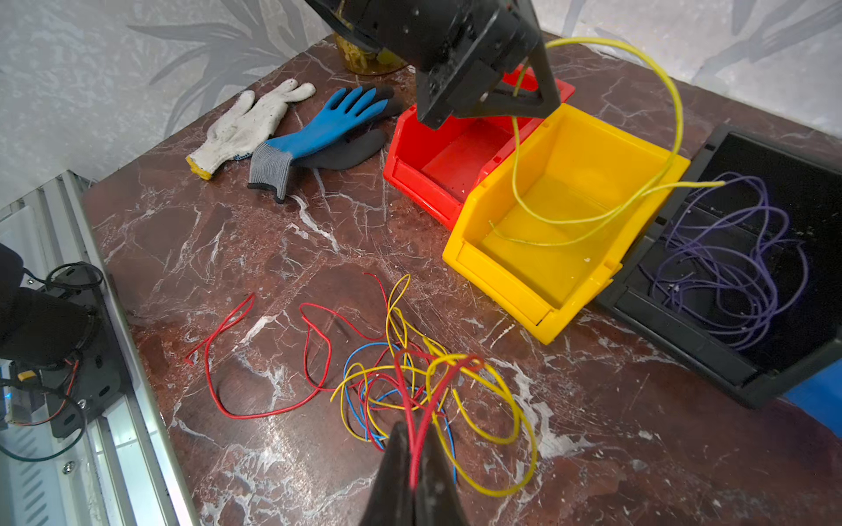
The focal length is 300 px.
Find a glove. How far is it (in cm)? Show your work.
Location: (244, 126)
Endpoints: (194, 173), (292, 79)
Span in the image = sqrt((292 - 194)^2 + (173 - 79)^2) = 136 px
Real span: about 21.8 cm
Depth = focal length * real span / span in the image = 300 * 21.8 / 136 = 48.1 cm
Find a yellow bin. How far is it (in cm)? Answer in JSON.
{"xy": [586, 165], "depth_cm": 30.8}
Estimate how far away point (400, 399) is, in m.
0.268
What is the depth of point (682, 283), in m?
0.277
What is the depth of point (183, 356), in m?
0.314
